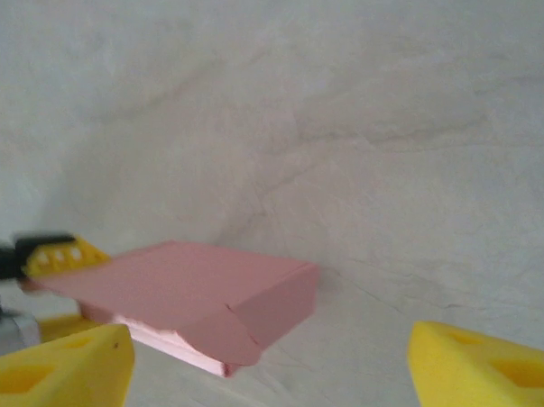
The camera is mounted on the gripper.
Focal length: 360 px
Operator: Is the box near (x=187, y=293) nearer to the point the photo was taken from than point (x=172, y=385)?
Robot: yes
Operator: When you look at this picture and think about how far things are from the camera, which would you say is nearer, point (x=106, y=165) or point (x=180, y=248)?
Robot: point (x=180, y=248)
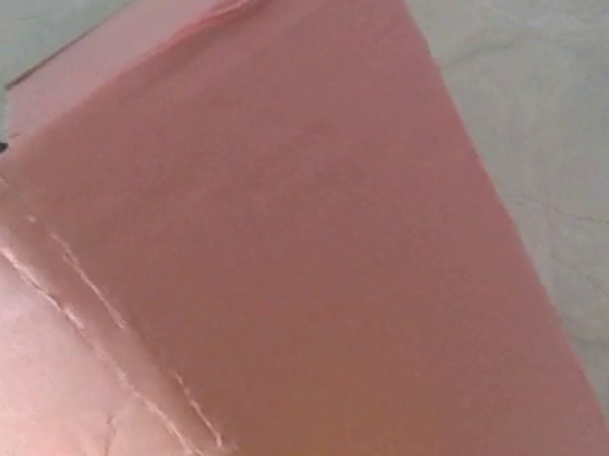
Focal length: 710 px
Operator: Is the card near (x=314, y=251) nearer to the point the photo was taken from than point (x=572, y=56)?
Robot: yes
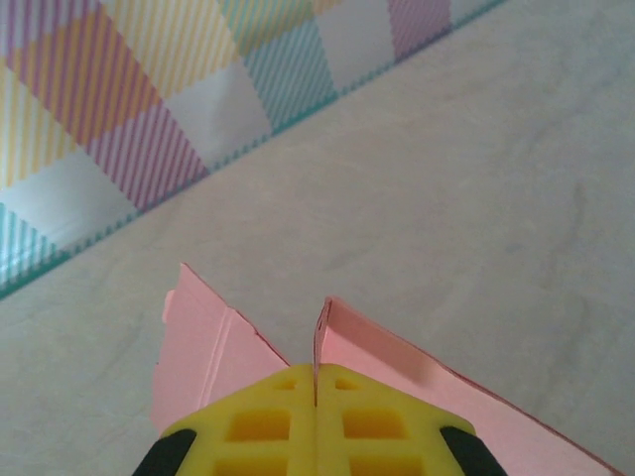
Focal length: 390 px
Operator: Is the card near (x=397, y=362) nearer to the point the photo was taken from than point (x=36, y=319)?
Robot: yes
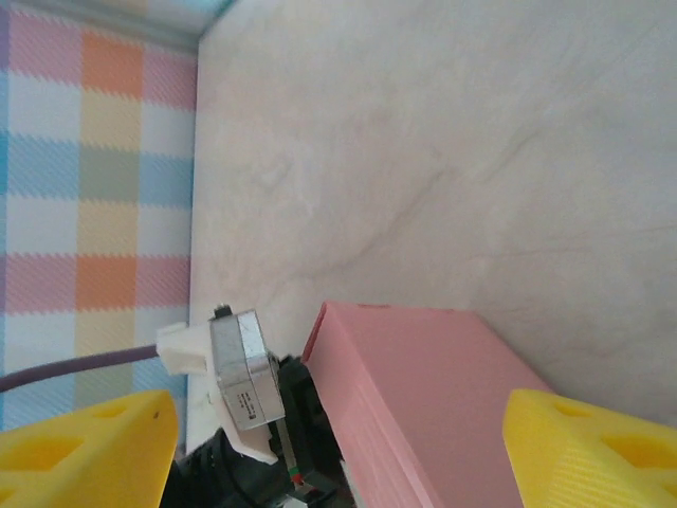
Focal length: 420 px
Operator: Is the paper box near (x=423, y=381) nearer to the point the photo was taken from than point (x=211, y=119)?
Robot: yes
